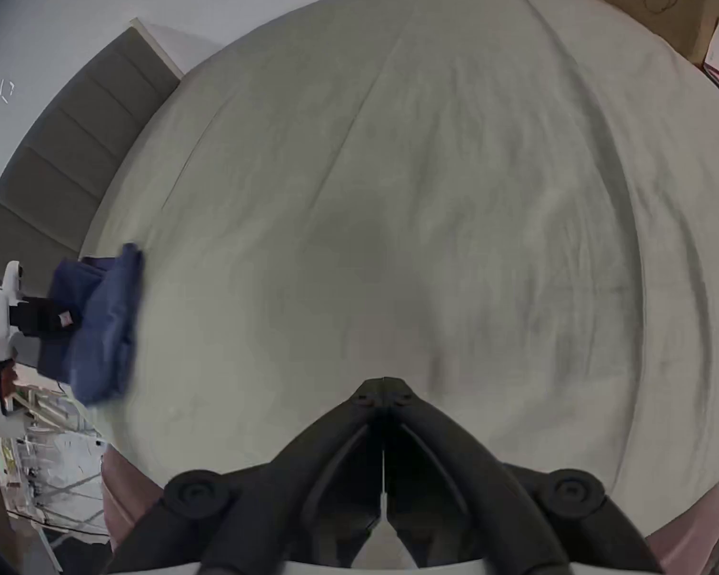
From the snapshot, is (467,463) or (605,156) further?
(605,156)

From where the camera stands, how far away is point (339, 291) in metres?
0.163

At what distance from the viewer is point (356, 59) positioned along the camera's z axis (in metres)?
0.254

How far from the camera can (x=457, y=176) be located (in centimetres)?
16.0

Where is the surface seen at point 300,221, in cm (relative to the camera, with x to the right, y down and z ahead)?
(-4.4, -4.8, 19.1)

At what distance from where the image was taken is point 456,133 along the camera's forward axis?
0.171 m

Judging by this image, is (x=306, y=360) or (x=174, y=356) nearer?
(x=306, y=360)

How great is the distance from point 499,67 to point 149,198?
0.482m

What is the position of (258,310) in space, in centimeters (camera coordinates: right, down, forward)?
(-7.0, 1.6, 18.0)

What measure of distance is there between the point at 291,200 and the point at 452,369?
166 mm

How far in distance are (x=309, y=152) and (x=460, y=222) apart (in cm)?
14.5

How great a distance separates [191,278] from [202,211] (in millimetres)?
74

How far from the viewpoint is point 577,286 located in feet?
0.380

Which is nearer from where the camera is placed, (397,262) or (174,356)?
(397,262)

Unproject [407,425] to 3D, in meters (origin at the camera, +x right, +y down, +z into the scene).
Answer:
(0.013, 0.039, 0.070)

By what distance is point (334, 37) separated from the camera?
30.9 centimetres

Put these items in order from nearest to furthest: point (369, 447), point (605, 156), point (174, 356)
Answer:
point (369, 447) < point (605, 156) < point (174, 356)

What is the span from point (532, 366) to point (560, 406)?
2.7cm

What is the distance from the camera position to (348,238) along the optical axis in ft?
0.565

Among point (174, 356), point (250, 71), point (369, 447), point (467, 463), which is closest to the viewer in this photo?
point (467, 463)

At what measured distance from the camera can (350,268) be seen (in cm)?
16.5

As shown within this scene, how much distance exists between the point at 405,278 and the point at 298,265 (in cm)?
7.4

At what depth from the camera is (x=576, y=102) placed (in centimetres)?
14.3
